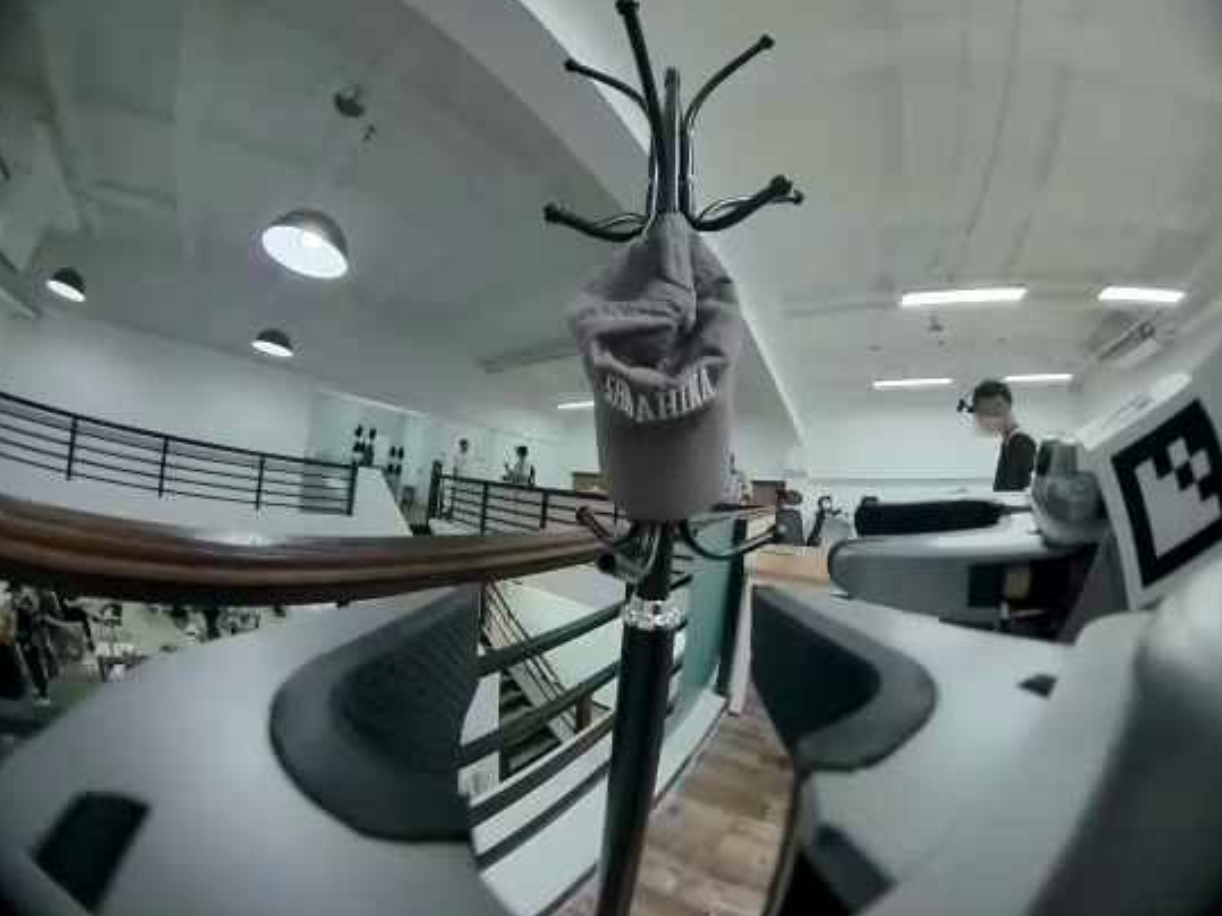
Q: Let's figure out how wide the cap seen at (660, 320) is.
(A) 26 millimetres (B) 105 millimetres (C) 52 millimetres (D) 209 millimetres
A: (B)
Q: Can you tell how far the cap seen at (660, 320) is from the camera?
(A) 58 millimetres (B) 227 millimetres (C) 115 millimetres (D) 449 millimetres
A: (B)
